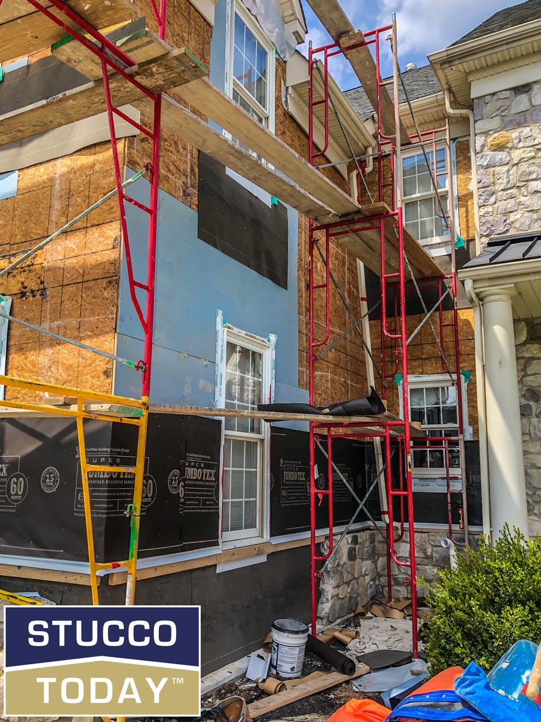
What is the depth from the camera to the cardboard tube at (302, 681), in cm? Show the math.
Edges: (285, 685), (324, 673)
True size parallel to the image plane ≈ 38.7 cm
Apparent size = √((324 − 285)² + (685 − 673)²) = 41 px
Focal length ≈ 580 px
Distance from the camera = focal length × true size / apparent size = 580 × 38.7 / 41 = 547.5 cm
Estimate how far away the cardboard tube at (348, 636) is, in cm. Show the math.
Edges: (333, 636), (359, 636)
True size parallel to the image plane ≈ 31.6 cm
Apparent size = 359 − 333 = 26 px
Distance from the camera = focal length × true size / apparent size = 580 × 31.6 / 26 = 704.9 cm
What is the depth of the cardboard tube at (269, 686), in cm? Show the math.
Edges: (258, 689), (284, 682)
True size parallel to the image plane ≈ 24.7 cm
Apparent size = √((284 − 258)² + (689 − 682)²) = 27 px
Distance from the camera = focal length × true size / apparent size = 580 × 24.7 / 27 = 530.6 cm
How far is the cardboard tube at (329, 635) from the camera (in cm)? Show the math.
Edges: (332, 627), (324, 642)
True size parallel to the image plane ≈ 20.3 cm
Apparent size = √((332 − 324)² + (642 − 627)²) = 17 px
Distance from the camera = focal length × true size / apparent size = 580 × 20.3 / 17 = 692.6 cm
